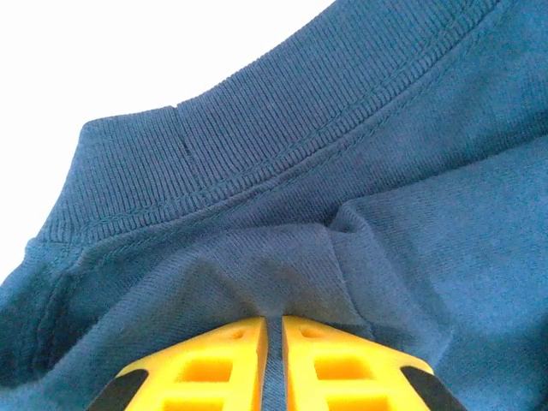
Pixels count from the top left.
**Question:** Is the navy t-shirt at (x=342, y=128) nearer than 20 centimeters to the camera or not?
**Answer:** Yes.

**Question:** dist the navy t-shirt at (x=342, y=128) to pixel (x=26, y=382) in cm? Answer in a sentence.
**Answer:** The 3D distance between the navy t-shirt at (x=342, y=128) and pixel (x=26, y=382) comes to 10.6 centimeters.

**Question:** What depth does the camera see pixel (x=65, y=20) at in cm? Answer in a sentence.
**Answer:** Seen from the camera, pixel (x=65, y=20) lies at a depth of 7.0 centimeters.

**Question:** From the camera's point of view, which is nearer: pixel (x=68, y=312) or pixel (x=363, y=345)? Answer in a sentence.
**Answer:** Comparing pixel (x=68, y=312) with pixel (x=363, y=345), the nearer to the camera is pixel (x=363, y=345).

